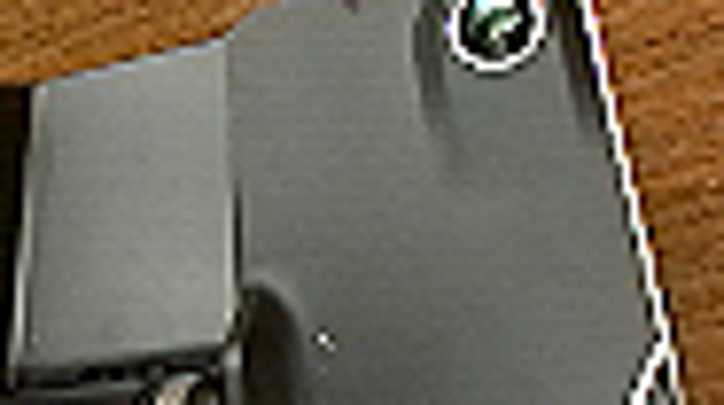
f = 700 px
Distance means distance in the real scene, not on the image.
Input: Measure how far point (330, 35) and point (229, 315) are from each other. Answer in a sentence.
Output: Going straight from point (330, 35) to point (229, 315) covers 18.9 centimetres.
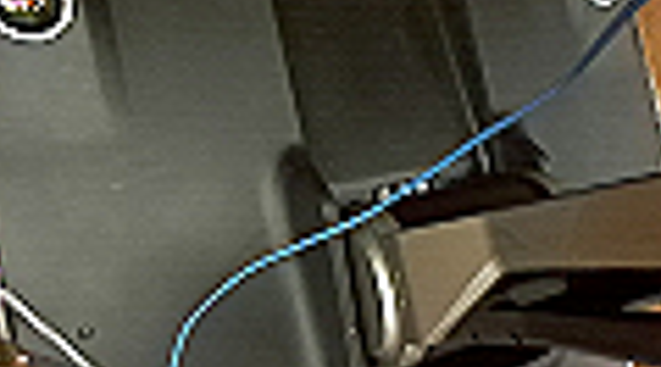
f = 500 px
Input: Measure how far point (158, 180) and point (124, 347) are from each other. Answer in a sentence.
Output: Going straight from point (158, 180) to point (124, 347) covers 11.9 centimetres.
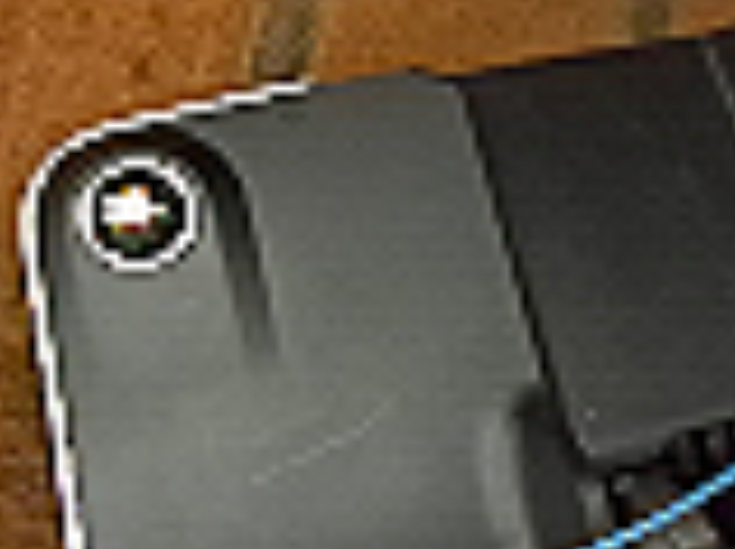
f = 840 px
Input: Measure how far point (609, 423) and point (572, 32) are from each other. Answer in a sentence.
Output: Going straight from point (609, 423) to point (572, 32) covers 46.0 centimetres.
